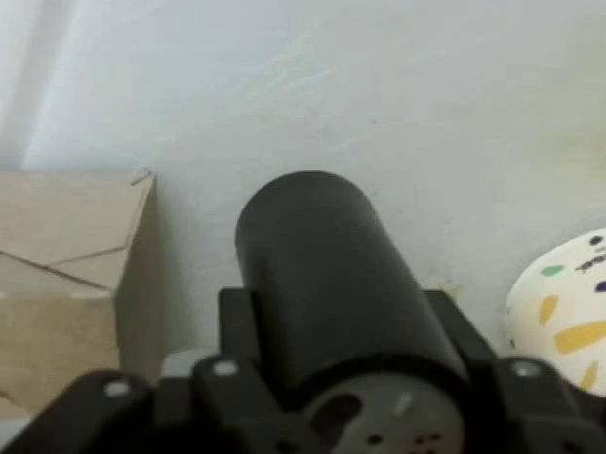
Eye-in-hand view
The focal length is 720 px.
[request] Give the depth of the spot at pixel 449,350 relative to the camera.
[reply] It's about 0.137 meters away.
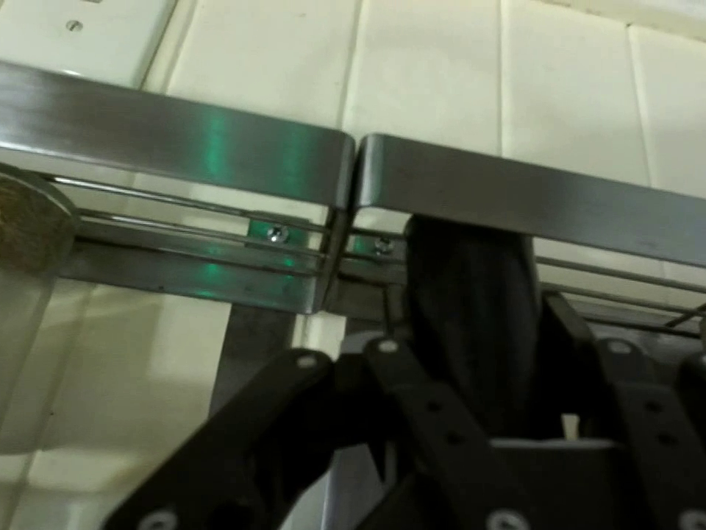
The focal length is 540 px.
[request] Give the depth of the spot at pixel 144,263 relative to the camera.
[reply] It's about 0.211 meters away.
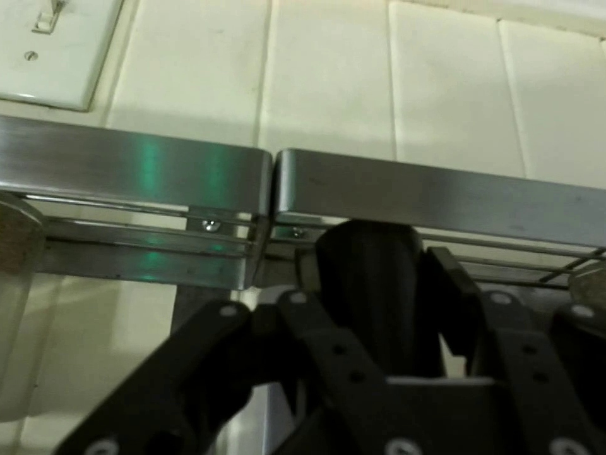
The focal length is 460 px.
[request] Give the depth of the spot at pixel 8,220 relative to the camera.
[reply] It's about 0.168 meters away.
